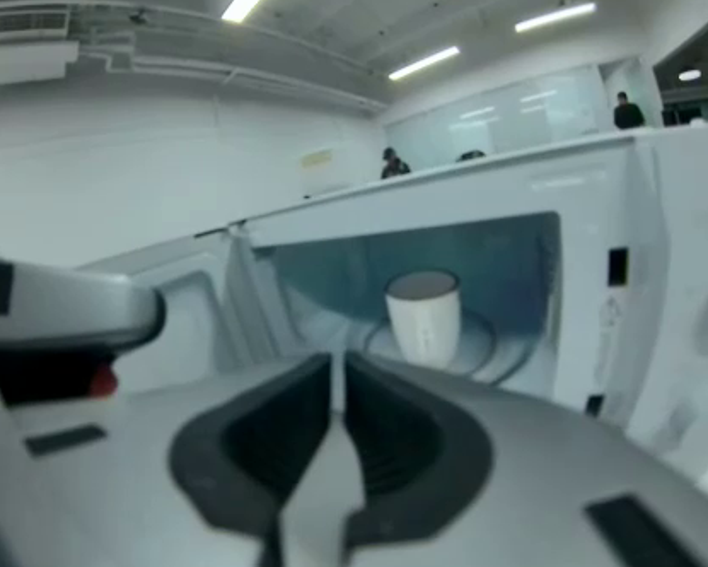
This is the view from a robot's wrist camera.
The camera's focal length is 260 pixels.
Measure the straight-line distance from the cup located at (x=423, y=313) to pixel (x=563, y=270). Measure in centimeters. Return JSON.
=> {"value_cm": 12.7}
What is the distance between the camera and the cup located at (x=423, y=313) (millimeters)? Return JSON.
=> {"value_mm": 237}
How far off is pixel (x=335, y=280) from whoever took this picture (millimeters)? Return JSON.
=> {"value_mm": 423}
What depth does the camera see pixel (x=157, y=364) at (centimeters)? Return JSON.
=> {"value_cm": 20.9}
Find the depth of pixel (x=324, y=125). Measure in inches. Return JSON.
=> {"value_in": 154.0}
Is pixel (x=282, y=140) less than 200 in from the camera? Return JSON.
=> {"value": true}
